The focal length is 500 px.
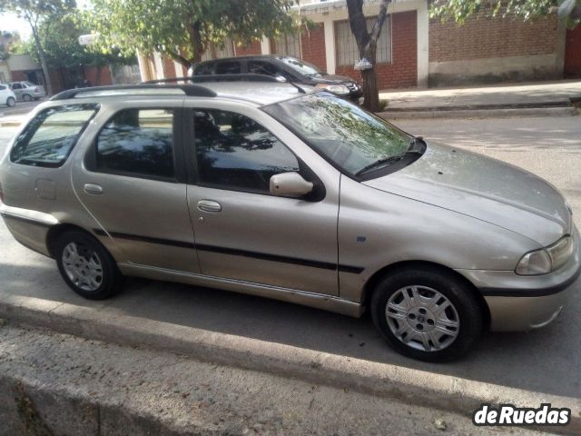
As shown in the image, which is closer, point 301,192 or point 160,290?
point 301,192

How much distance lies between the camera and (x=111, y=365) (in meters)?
3.14

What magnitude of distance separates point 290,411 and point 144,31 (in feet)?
38.0

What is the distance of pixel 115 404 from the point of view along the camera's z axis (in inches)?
108

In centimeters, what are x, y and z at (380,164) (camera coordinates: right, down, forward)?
(60, -35, 333)

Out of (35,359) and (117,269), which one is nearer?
(35,359)

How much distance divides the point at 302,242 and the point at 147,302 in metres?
1.64

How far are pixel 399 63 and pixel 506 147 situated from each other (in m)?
11.5

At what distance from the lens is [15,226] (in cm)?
434

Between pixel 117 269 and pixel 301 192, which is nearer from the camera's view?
pixel 301 192

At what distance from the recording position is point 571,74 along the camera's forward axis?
1659 cm

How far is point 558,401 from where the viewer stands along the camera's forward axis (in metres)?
2.48

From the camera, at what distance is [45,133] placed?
4254 millimetres

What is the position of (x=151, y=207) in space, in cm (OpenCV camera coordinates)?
(-99, -7, 356)

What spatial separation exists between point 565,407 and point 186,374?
2.02 meters

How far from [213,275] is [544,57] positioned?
55.1 ft

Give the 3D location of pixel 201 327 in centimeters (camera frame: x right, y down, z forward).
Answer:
(-63, 78, 358)

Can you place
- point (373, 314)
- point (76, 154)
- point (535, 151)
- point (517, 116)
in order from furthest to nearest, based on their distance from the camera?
point (517, 116)
point (535, 151)
point (76, 154)
point (373, 314)

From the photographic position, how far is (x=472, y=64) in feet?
57.2

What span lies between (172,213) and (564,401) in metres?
2.56

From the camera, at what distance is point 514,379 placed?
277cm

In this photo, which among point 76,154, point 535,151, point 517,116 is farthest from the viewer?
point 517,116

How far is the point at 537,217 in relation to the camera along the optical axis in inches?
111
